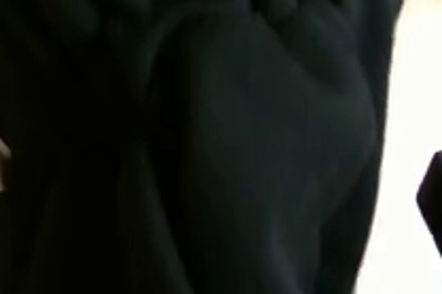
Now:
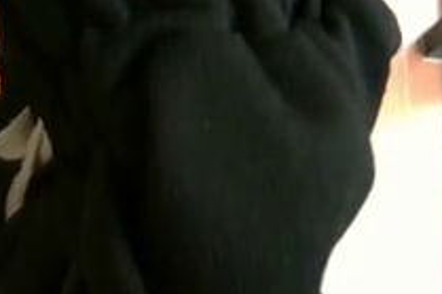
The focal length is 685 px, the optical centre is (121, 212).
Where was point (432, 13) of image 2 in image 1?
out of view
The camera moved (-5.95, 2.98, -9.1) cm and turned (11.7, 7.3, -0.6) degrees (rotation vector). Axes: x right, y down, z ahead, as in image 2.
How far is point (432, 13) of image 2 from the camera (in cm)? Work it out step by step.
Same point in image 1: out of view, so can't triangulate
Depth by eye ~ 161.9 cm
